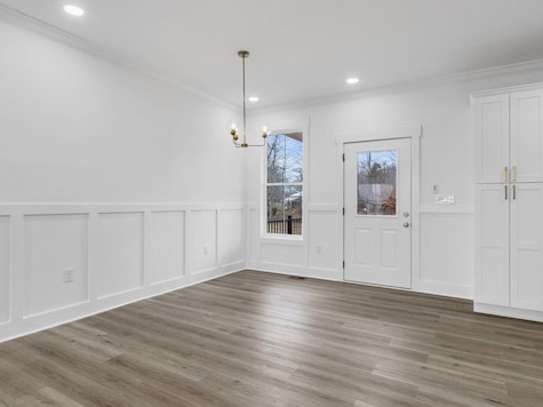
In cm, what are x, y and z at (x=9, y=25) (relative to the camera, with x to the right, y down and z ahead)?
(-231, -157, 294)

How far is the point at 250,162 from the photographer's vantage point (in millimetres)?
6137

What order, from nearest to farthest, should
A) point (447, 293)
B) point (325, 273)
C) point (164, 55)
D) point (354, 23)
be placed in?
point (354, 23), point (164, 55), point (447, 293), point (325, 273)

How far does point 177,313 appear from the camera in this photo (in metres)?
3.67

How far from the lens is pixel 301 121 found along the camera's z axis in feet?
18.5

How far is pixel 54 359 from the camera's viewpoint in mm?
2578

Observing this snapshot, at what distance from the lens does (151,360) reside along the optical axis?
102 inches

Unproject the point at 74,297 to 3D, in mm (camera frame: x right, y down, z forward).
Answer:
(-2007, 961, 3452)

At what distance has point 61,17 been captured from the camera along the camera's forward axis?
3.05 meters

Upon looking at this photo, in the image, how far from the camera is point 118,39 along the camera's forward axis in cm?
346

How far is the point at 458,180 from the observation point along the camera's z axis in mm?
4499

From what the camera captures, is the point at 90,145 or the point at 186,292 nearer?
the point at 90,145

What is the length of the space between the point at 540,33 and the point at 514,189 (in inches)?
60.9

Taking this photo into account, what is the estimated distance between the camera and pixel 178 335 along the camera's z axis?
3.08 metres

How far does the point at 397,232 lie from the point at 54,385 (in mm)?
4233

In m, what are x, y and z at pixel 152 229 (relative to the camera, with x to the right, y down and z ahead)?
(-1.51, 0.33, 4.31)

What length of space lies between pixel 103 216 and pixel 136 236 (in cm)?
50

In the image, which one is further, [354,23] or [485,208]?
[485,208]

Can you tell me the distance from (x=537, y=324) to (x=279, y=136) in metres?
4.24

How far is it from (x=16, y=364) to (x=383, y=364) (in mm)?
2715

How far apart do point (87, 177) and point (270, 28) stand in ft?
7.93

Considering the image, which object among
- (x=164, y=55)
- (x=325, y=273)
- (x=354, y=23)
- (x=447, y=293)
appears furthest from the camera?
(x=325, y=273)
